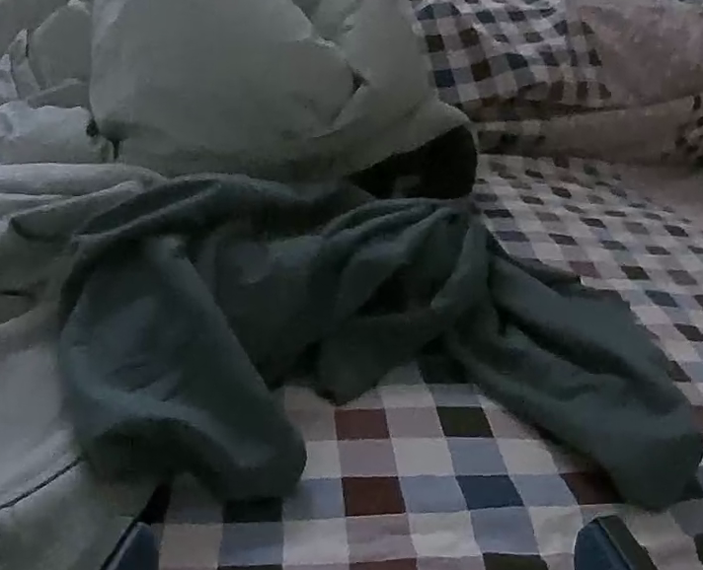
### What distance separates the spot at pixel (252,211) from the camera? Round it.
roughly 34 cm

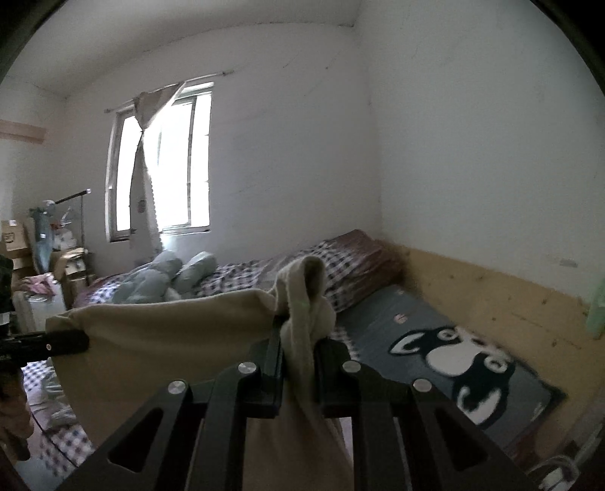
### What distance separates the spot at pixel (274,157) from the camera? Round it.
roughly 144 cm

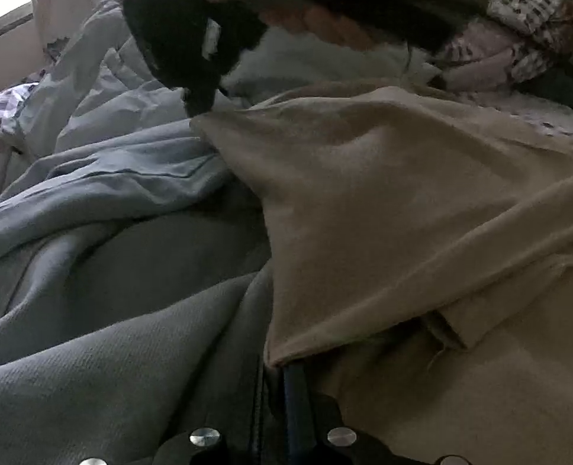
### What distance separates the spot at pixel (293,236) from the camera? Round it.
roughly 16 cm

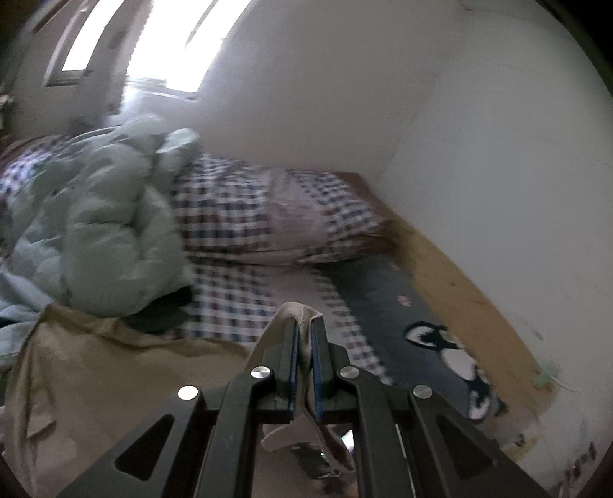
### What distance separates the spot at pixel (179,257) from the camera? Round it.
roughly 50 cm

